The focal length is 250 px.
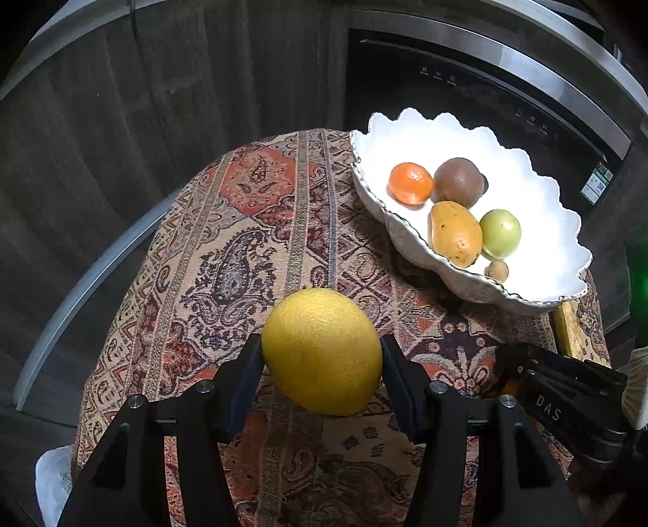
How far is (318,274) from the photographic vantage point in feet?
0.68

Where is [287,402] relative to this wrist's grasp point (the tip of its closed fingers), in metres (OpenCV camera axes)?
(-0.022, 0.049, 0.019)

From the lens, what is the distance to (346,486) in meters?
0.12

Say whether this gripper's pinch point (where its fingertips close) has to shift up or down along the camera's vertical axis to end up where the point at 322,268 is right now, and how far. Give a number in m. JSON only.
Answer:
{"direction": "up", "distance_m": 0.041}

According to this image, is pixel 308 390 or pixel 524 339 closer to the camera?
pixel 308 390

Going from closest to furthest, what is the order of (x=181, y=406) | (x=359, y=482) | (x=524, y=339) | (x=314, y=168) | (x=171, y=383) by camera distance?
(x=181, y=406)
(x=359, y=482)
(x=171, y=383)
(x=524, y=339)
(x=314, y=168)

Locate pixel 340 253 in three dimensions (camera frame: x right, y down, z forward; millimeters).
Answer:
(18, -20, 218)

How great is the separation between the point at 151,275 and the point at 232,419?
0.20 metres

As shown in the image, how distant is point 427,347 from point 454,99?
1.461 feet

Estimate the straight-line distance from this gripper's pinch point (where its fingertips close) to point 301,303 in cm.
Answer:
3.7

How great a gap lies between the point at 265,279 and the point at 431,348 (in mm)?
143

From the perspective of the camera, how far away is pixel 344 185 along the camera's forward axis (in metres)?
0.27

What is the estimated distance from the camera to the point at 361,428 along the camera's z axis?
0.14m

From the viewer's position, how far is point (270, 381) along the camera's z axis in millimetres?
158

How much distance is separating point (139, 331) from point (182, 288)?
5.6 cm

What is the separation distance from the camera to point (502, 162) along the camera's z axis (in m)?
0.25

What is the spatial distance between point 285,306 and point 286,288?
0.301ft

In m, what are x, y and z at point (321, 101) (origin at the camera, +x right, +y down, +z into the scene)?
(0.002, -0.412, 0.484)

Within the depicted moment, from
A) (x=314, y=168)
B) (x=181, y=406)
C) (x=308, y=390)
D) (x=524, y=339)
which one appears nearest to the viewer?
(x=181, y=406)

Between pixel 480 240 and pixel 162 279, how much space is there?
29.0 cm

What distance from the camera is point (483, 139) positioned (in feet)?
0.84

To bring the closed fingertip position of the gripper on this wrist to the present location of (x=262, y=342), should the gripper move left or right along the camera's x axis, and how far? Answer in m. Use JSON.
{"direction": "left", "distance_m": 0.026}

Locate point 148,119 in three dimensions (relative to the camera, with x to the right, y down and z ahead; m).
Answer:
(-0.234, -0.212, 0.228)

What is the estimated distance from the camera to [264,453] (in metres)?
0.13

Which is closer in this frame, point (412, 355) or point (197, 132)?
point (412, 355)

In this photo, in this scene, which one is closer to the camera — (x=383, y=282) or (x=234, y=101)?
(x=383, y=282)

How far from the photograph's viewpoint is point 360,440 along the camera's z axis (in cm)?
13.7
